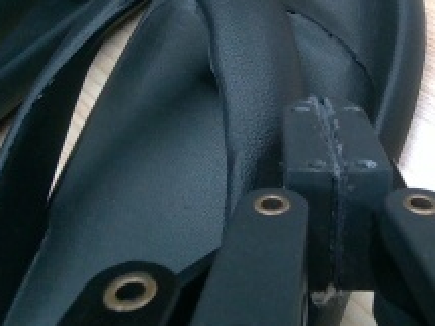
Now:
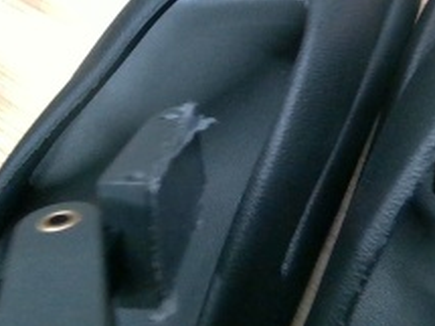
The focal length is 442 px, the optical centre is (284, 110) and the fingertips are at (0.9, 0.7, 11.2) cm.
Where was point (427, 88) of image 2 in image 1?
[86, 15]
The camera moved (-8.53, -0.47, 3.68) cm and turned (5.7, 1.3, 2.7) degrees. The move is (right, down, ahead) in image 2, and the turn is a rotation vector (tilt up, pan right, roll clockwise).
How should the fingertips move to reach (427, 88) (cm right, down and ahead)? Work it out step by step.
Same point in image 1: (86, 15)
Lens distortion: small
Without the rotation = (86, 15) rotated by (-5.7, -1.3, -2.7) degrees = (74, 69)
Parallax in x = 74 - 427 = -353 px
Pixels from centre = 74 - 284 = -210 px
Depth = (focal length · move right - pixels from centre · move ahead) / parallax = (442 · (-8.53) - (-210) · 3.68) / (-353) = (-3770.26 - (-772.8)) / (-353) = -2997.46 / (-353) = 8.5 cm
Right of the camera = (x - centre x) · depth / focal length = (427 - 284) · 8.5 / 442 = 2.8 cm
Down from the camera = (y - centre y) · depth / focal length = (88 - 110) · 8.5 / 442 = -0.4 cm
From the fingertips = (right, down, depth) - fingertips = (2.8, -0.4, 8.5) - (0.9, 0.7, 11.2) = (1.9, -1.1, -2.7) cm
Between the fingers? no
